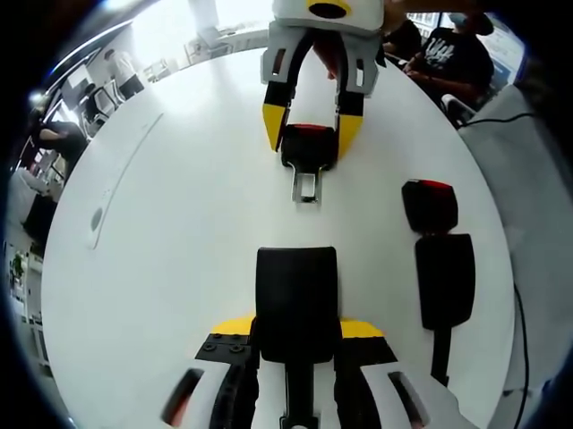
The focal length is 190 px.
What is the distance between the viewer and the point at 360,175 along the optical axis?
167 mm

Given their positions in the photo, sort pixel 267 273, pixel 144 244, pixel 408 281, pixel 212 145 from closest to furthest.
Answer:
pixel 267 273, pixel 408 281, pixel 144 244, pixel 212 145

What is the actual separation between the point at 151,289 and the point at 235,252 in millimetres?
94

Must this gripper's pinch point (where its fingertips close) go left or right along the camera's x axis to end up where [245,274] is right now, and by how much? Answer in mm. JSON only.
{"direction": "left", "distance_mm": 40}

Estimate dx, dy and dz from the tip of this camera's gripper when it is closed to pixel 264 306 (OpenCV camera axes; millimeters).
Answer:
(-20, -15, -19)

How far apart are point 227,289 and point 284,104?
0.162 meters

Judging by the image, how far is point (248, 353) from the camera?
0.065 metres

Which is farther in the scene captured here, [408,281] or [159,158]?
[159,158]

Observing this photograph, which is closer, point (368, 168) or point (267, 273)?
point (267, 273)

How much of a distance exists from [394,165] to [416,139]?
76mm

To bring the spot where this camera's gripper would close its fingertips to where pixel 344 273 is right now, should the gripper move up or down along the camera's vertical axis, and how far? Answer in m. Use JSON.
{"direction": "up", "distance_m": 0.024}

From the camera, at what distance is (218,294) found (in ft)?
0.428

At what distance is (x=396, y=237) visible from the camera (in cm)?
14.2

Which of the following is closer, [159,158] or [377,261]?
[377,261]

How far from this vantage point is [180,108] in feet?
0.831

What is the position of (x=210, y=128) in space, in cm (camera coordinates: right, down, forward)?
(-11.2, -13.2, 21.1)

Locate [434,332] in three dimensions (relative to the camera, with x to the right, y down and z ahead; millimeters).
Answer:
(115, 87, 106)

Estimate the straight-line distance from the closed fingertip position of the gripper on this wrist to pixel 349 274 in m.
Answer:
0.047

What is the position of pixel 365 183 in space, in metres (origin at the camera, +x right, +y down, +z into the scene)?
(0.065, -0.040, 0.164)

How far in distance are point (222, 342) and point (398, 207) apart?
0.167m

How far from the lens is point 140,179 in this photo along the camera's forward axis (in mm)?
186

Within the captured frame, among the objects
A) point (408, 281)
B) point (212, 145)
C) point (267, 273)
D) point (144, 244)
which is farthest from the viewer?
point (212, 145)

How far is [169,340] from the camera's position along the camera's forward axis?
4.46 inches

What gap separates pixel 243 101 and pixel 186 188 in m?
0.166

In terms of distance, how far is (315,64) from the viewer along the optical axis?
11.83 inches

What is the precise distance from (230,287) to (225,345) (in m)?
0.067

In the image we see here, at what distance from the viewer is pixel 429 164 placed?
0.569ft
